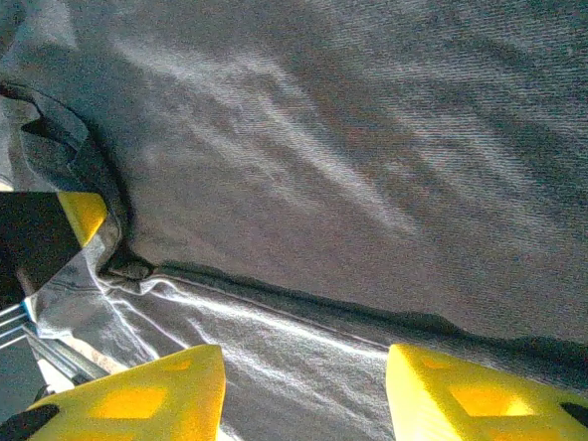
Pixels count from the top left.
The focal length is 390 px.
From the camera's viewpoint, is the point at column 586, row 201 closer in than the point at column 288, row 308? Write 1 for yes and 0 for no.
1
Which is at a greater distance from the camera, the point at column 446, row 94 or the point at column 213, row 46?
the point at column 213, row 46
What's the depth to the point at column 364, row 239? Measure in mm.
about 159 mm
